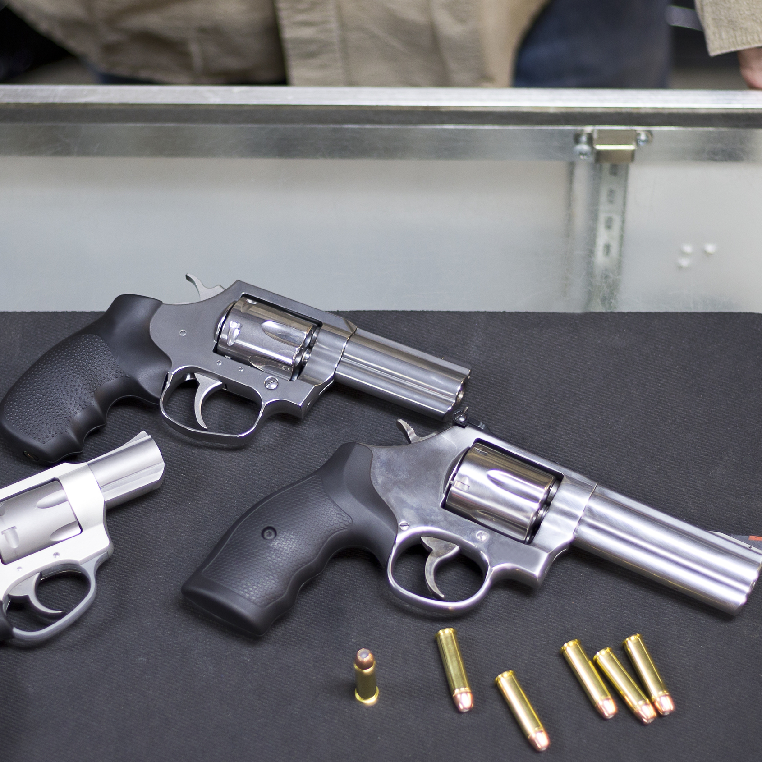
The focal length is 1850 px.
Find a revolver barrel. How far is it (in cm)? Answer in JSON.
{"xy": [672, 549], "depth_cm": 85.5}
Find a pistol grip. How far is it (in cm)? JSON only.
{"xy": [292, 542], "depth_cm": 86.1}
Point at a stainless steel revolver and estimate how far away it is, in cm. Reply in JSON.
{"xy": [452, 524], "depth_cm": 87.2}
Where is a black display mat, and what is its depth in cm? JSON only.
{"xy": [296, 681], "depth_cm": 85.0}
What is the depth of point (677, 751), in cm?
82.9
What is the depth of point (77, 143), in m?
1.06
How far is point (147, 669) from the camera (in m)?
0.85
